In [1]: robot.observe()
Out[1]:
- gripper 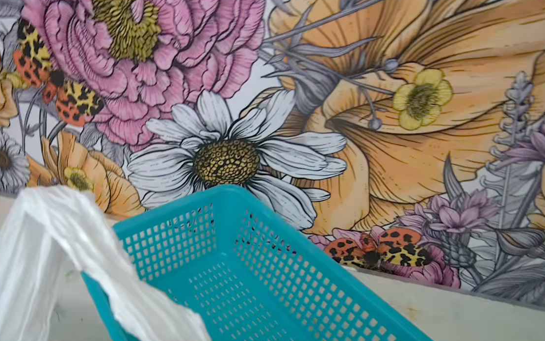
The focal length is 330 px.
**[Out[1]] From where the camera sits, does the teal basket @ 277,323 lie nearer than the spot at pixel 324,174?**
Yep.

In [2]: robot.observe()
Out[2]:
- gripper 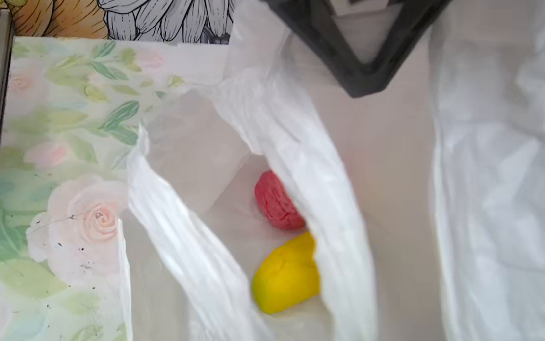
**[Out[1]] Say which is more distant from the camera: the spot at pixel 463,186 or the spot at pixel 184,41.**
The spot at pixel 463,186.

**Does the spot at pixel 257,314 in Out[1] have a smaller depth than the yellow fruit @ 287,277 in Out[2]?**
Nope.

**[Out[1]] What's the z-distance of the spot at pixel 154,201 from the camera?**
56.6 cm.

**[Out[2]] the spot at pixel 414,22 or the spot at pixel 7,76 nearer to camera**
The spot at pixel 414,22.

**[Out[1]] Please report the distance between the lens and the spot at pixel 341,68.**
44.9 cm.

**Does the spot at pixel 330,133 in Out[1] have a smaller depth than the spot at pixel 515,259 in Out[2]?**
Nope.

